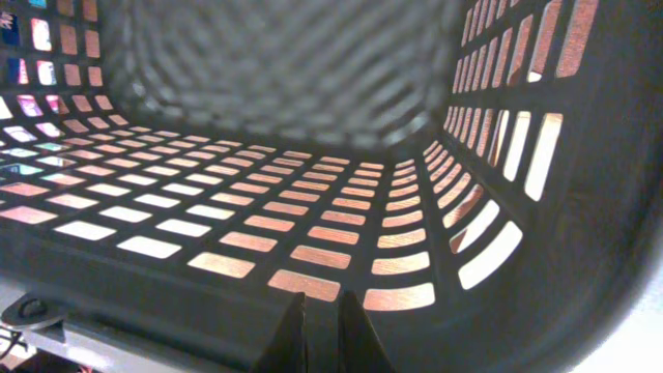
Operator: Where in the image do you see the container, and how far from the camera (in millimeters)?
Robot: [311, 135], 334 mm
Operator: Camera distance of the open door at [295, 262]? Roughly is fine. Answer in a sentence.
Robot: I can't answer that: there isn't an open door in the photo.
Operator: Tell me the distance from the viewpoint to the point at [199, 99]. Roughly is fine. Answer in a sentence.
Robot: The camera is 359 mm from the point at [199, 99].
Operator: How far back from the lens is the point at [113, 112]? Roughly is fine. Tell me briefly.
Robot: Depth: 369 mm.
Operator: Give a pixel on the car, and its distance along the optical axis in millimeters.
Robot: I can't find the car in this picture.
